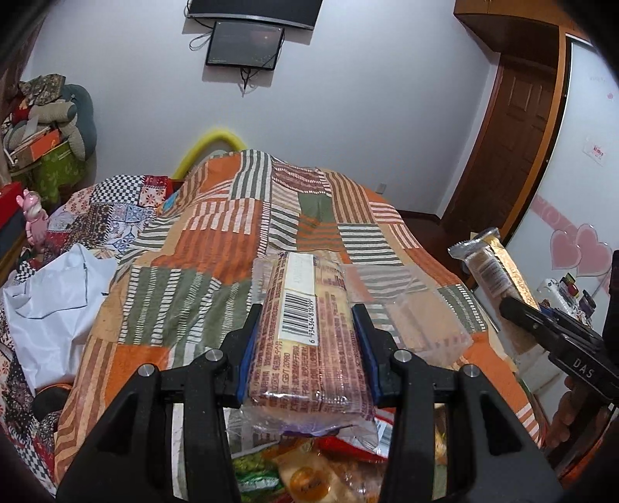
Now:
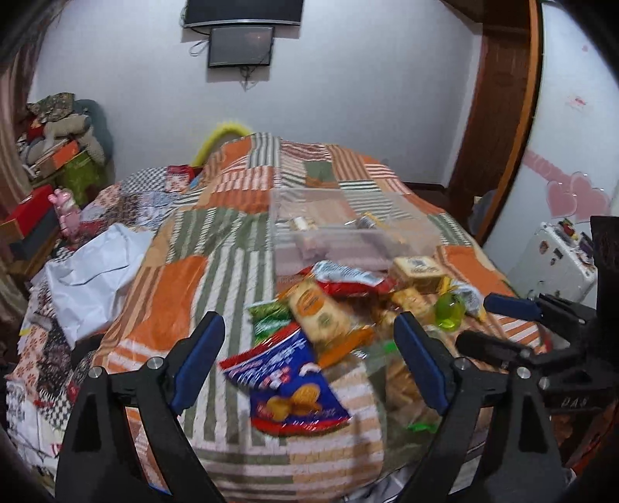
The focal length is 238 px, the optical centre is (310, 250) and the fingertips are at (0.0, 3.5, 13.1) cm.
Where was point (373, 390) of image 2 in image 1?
out of view
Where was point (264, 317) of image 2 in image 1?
[245, 474]
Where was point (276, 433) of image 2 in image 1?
out of view
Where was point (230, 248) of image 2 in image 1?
[195, 347]
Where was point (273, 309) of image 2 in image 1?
[257, 468]
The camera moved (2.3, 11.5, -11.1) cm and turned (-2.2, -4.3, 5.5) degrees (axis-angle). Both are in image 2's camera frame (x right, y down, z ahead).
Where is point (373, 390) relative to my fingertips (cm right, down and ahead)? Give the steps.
In image 1: out of view, so can't triangulate
Depth by eye ≈ 19.2 cm
Right of the camera ≈ 6.0 cm
Down from the camera ≈ 13.4 cm
From the fingertips = (right, down, depth) − fingertips = (6.0, 13.4, 19.2) − (0.0, 3.5, 13.1) = (6.0, 9.9, 6.1) cm
Between the fingers? no
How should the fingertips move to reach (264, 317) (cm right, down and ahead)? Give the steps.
In image 1: (245, 474)
Lens distortion: too large to triangulate
Depth by eye ≈ 25.2 cm
Right of the camera ≈ -5.1 cm
Down from the camera ≈ 7.4 cm
From the fingertips = (right, down, depth) − fingertips = (-5.1, 7.4, 25.2) − (0.0, 3.5, 13.1) = (-5.1, 3.9, 12.1) cm
Between the fingers? no
